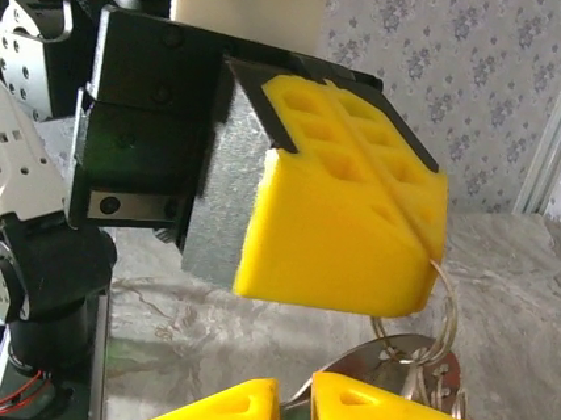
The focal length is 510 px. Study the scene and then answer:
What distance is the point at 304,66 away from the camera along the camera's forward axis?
0.467 ft

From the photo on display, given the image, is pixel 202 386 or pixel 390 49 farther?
pixel 390 49

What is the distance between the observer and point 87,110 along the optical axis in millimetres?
143

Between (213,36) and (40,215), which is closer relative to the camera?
(213,36)

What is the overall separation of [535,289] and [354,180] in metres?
0.658

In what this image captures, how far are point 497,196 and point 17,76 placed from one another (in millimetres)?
855

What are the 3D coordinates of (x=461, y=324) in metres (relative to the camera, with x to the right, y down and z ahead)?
(0.210, 0.133, 0.589)

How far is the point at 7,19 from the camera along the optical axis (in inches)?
10.16

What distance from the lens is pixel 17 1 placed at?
250mm

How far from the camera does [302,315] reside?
56.6 centimetres

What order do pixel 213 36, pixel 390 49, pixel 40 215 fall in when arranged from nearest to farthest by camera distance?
pixel 213 36 < pixel 40 215 < pixel 390 49

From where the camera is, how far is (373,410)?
0.076 m

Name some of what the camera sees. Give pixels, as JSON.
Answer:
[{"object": "keys", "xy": [414, 366]}, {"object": "keyring", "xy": [443, 280]}]

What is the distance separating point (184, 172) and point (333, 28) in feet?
1.973

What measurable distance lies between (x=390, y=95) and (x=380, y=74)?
0.128 feet

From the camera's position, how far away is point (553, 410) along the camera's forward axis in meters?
0.490

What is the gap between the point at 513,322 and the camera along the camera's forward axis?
0.604 meters

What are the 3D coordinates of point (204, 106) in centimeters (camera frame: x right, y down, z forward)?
(-2.2, -3.0, 14.7)
